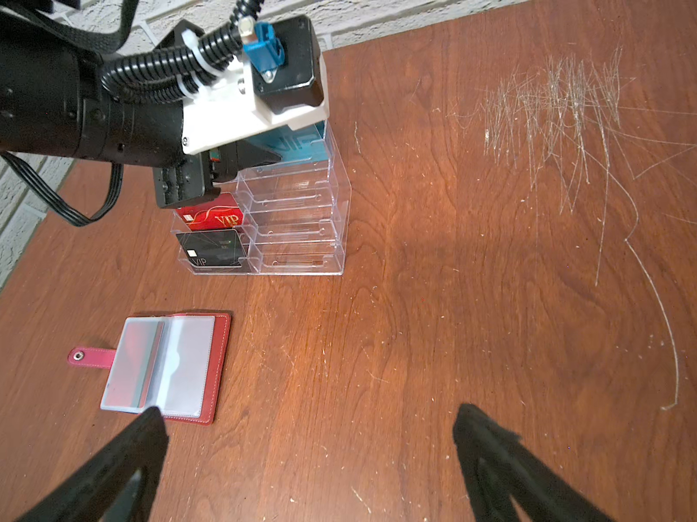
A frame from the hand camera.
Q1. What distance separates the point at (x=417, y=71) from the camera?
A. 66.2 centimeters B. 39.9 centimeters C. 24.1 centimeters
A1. B

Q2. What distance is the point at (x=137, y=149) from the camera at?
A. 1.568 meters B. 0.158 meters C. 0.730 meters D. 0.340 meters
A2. B

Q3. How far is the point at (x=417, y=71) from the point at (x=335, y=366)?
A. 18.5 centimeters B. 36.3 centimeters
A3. B

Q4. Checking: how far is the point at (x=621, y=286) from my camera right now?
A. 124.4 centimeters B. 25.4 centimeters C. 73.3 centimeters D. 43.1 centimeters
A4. B

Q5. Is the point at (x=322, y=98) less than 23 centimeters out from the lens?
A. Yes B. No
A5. A

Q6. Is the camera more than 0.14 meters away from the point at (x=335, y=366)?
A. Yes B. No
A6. A

